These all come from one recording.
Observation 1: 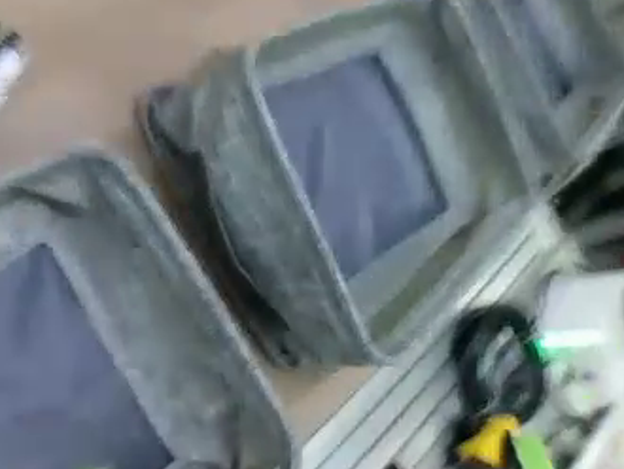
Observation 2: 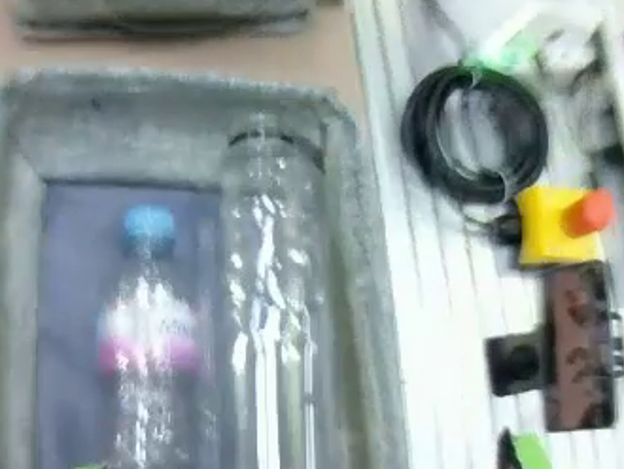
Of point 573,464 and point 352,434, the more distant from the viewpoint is point 573,464.
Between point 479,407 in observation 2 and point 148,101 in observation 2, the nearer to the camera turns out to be point 148,101 in observation 2.
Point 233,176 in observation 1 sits 15.6 inches from the camera.
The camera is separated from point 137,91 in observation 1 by 18.0 inches.
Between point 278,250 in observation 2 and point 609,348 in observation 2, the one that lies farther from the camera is point 609,348 in observation 2.
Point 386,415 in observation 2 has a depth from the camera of 14.5 inches.
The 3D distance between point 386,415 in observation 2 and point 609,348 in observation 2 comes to 10.8 inches.
